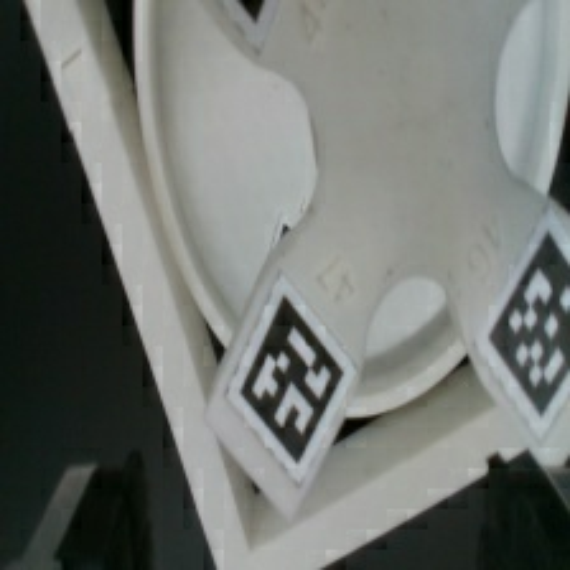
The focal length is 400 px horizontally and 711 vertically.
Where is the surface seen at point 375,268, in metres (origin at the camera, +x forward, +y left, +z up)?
(0.100, -0.021, 0.002)

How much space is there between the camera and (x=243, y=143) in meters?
0.206

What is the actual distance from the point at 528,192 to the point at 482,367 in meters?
0.026

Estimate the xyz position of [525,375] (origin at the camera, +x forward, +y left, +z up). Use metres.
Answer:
(0.102, -0.060, -0.014)

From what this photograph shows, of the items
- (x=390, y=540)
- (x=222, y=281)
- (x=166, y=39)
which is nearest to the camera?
(x=166, y=39)

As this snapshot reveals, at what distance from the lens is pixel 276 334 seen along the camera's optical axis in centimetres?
10.2

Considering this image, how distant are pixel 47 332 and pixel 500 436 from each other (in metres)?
0.249

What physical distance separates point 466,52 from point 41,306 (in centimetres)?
22.9

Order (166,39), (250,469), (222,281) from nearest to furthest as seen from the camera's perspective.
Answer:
(250,469), (166,39), (222,281)

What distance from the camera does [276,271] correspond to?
10.0cm

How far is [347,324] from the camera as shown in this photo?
0.333 ft

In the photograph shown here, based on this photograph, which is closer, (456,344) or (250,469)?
(250,469)

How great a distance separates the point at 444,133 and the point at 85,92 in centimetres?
15.4

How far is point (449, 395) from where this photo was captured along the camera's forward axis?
0.222 m

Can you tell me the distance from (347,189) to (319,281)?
1.4 cm

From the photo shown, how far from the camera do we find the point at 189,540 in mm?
257

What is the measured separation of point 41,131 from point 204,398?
0.115 meters

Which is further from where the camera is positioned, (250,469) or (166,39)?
(166,39)

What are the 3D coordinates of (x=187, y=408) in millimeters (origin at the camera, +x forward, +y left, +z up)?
(205, 52, -37)

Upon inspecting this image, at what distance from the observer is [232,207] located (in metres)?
0.212

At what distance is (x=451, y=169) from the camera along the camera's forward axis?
96mm

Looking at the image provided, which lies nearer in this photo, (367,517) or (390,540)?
(367,517)

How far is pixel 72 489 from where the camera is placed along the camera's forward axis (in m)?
0.072
